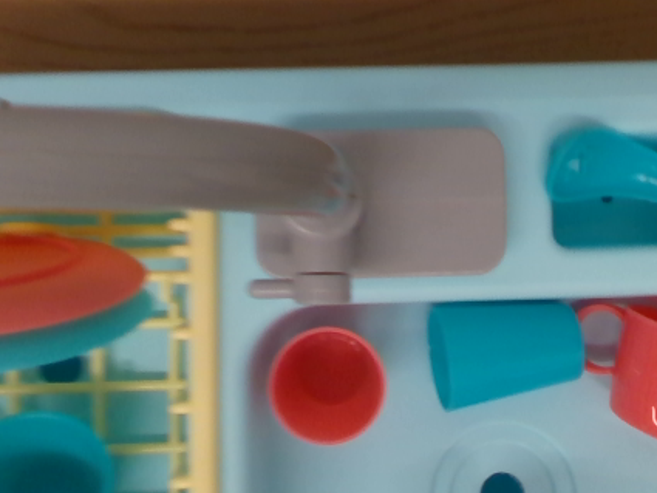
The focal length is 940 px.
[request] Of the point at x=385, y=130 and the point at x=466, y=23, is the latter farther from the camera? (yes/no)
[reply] yes
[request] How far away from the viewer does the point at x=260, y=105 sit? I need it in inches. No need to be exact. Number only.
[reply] 13
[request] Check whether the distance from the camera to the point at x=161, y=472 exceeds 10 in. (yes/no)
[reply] yes
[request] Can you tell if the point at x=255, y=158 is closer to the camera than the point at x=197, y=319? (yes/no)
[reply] yes
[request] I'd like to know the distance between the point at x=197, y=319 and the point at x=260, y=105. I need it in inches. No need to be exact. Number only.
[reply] 3
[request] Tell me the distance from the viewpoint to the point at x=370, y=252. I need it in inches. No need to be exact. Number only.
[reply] 12
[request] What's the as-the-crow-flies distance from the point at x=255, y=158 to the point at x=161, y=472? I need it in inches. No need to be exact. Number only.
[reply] 9
